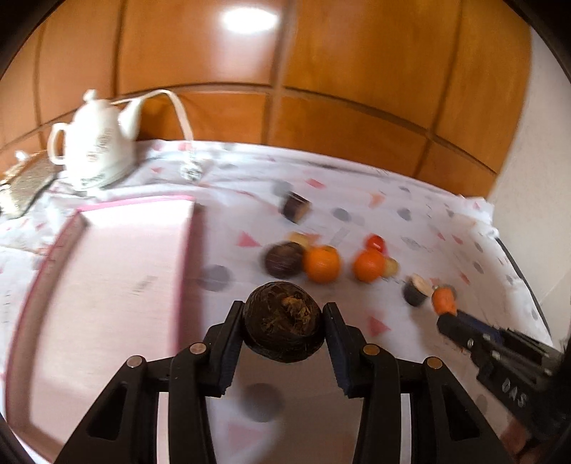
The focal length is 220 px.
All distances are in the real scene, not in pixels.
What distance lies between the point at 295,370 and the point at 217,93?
1.541ft

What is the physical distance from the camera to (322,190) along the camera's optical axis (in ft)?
1.078

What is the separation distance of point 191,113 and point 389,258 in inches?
17.73

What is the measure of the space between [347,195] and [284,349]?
11.58 inches

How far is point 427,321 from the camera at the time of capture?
0.668 ft

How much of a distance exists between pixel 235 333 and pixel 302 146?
0.435m

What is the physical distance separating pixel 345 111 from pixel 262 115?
0.572ft

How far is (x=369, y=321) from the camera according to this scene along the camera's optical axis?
0.644 feet

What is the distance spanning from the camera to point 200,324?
0.164 meters

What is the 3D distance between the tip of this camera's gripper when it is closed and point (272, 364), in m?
0.059

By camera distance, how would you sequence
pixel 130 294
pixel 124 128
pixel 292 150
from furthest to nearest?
pixel 292 150, pixel 124 128, pixel 130 294

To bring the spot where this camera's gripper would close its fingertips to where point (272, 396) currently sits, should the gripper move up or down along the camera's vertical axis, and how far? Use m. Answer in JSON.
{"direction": "down", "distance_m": 0.071}

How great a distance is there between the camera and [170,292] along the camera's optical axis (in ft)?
0.583

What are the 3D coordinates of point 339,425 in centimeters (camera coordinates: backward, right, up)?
(-11.9, 4.2, -13.1)

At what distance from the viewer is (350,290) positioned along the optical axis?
0.733ft

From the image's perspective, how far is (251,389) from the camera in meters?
0.134

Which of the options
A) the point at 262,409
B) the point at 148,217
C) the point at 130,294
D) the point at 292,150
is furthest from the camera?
the point at 292,150

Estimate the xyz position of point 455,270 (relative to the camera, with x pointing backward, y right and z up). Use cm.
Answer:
(-28.2, 28.6, -3.6)

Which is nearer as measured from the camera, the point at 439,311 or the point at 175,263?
the point at 439,311

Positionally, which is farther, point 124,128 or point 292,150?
point 292,150

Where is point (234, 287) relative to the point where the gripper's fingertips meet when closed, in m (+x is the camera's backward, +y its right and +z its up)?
(-0.067, -0.045, -0.001)

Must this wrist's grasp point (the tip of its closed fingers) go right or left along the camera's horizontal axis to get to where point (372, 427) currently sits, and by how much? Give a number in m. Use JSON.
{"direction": "right", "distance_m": 0.024}

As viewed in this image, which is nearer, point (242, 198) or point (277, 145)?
point (242, 198)

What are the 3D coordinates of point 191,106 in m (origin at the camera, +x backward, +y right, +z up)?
(-0.354, -0.191, 0.294)

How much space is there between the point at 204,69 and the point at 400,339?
533 millimetres

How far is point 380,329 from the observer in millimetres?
191

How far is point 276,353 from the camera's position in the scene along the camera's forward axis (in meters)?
0.099
